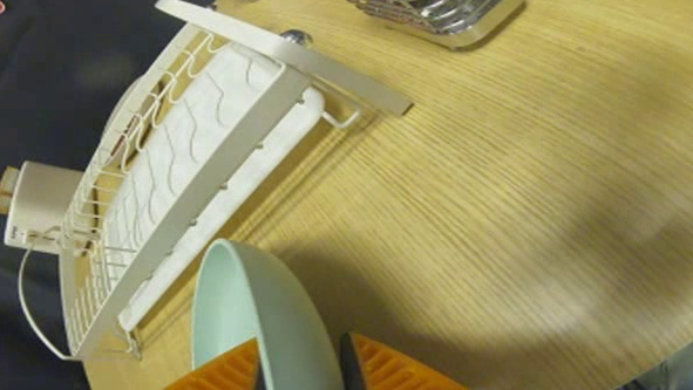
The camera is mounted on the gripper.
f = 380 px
> Please verify whether the lens is less than 7 cm from the wooden table @ (586, 158). Reply YES or NO.
NO.
> Depth to the pale green plate @ (263, 334), please. Measure in cm. Answer in a sentence.
The camera is 10.3 cm from the pale green plate @ (263, 334).
> closest to cam between the spot at pixel (42, 213) and the spot at pixel (210, 310)? Tell me briefly.
The spot at pixel (210, 310), I think.
> From the wooden table @ (586, 158), how far is the pale green plate @ (263, 334), in cm? Tell me briefly.
Roughly 15.4 cm in a straight line.
> How far apart, point to point, are the spot at pixel (210, 310) and the spot at pixel (42, 213), in cm? Tell me briefly.
Straight line: 48.9 cm.
> The spot at pixel (521, 217) is how far from the camera, in cm? Tell me briefly.
Roughly 16.1 cm from the viewpoint.
